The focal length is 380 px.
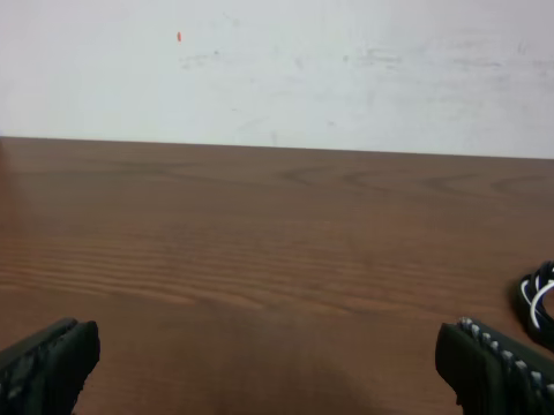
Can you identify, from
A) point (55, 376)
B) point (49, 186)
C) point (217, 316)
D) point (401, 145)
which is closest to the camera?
point (55, 376)

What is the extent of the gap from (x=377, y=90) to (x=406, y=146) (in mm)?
104

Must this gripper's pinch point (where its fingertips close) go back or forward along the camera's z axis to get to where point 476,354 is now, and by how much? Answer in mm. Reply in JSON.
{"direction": "back", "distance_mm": 17}

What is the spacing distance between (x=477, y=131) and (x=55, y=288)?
58.8 centimetres

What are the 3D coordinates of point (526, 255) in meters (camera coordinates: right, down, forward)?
(0.258, 0.049, 0.387)

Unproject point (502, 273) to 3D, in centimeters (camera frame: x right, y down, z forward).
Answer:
(21.8, 6.4, 36.2)

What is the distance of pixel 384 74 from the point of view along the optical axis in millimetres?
537

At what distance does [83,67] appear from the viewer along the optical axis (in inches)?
22.22

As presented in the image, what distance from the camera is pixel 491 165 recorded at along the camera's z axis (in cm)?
57.0

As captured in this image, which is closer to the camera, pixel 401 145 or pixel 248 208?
pixel 248 208

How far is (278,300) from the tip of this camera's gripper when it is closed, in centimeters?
23.9

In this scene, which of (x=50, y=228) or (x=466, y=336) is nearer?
(x=466, y=336)

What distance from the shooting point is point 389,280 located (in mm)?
352

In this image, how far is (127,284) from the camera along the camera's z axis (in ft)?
1.117

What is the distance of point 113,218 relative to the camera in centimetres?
43.2

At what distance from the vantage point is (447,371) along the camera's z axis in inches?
3.55

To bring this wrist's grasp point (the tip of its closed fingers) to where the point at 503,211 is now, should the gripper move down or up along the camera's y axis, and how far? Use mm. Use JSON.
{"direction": "up", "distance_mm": 29}

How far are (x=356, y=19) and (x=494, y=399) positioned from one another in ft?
1.720

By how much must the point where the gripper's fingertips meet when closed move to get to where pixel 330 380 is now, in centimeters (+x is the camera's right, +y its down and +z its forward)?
(4.0, 8.9, 16.9)

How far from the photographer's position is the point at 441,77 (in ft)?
1.755

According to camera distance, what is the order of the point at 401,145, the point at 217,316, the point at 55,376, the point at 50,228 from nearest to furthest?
1. the point at 55,376
2. the point at 217,316
3. the point at 50,228
4. the point at 401,145

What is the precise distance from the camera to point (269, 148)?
60.8 cm

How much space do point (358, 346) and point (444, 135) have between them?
411 mm

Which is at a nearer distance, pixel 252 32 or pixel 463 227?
pixel 463 227

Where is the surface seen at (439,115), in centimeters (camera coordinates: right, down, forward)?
(24.2, -13.7, 56.2)

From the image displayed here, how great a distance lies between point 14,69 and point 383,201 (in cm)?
59.0

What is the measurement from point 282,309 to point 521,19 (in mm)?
491
